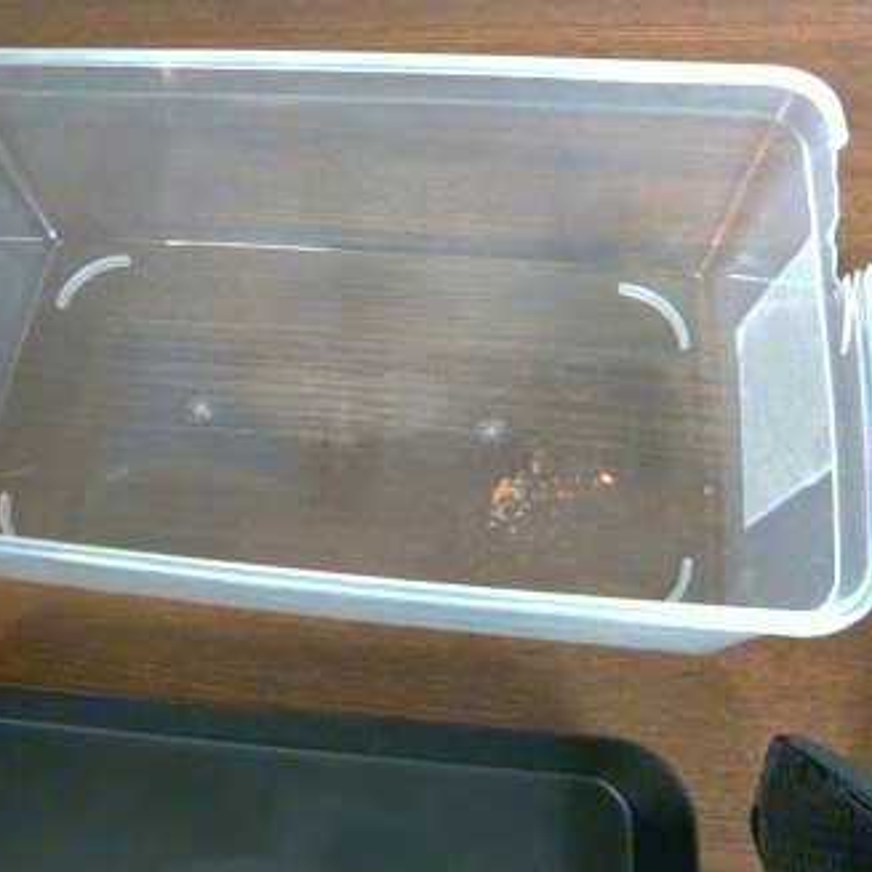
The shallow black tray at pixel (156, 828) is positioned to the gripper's left.
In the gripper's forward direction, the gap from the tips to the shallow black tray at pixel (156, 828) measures 0.146 metres.
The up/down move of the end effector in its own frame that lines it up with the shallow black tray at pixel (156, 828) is 0.169 metres down.
